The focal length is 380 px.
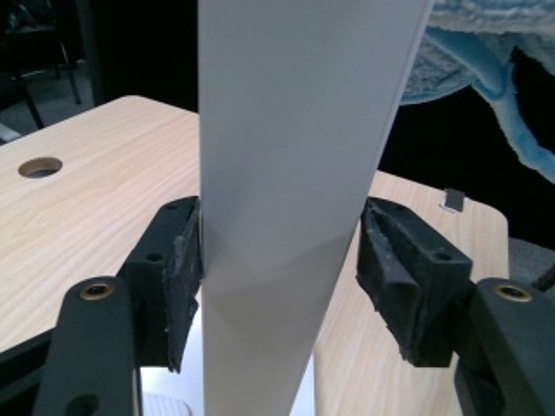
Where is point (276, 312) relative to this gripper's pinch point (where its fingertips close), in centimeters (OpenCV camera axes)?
(-0.1, 2.5, 0.3)

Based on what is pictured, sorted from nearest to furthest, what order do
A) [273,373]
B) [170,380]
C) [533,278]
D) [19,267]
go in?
[273,373] < [170,380] < [19,267] < [533,278]

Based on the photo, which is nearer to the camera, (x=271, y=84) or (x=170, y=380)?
(x=271, y=84)

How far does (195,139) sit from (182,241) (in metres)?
0.474

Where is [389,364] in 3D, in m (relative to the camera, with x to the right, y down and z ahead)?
(0.084, 0.119, 0.290)

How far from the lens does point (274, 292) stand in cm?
10.9

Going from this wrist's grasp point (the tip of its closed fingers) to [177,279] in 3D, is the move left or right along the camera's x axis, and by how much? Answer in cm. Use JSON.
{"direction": "left", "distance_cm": 2.2}

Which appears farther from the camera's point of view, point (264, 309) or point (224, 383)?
point (224, 383)

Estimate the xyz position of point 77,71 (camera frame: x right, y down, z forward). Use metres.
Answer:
(-1.248, -0.848, 2.248)

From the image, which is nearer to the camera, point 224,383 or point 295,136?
point 295,136

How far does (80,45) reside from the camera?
2.062 metres

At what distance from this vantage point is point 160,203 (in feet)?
1.336

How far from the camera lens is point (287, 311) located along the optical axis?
117mm

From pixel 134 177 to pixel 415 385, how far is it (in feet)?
1.172

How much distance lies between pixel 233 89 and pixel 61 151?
0.484 meters

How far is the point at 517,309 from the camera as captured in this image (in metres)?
0.065

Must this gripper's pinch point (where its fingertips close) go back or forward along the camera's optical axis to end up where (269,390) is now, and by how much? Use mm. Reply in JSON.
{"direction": "forward", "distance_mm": 44}

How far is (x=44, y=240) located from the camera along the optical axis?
343 millimetres

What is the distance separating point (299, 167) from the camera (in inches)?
3.31

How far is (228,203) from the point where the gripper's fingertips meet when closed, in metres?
0.029

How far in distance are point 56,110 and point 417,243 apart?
2221 mm

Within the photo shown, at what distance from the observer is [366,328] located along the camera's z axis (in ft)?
1.029

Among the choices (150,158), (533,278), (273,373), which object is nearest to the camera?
(273,373)

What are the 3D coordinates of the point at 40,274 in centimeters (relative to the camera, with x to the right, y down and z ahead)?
(-20.5, 5.8, 31.0)

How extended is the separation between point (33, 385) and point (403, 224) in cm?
7.9

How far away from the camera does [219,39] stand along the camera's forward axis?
0.225 ft

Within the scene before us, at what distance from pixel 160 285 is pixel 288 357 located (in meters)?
0.084
